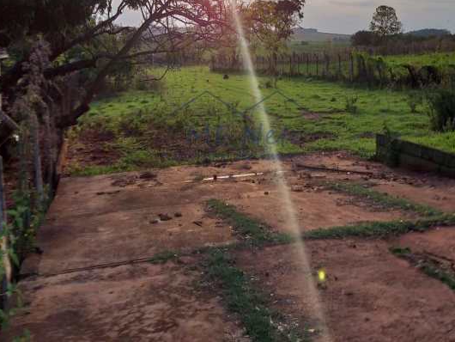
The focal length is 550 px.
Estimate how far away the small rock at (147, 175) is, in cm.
814.8
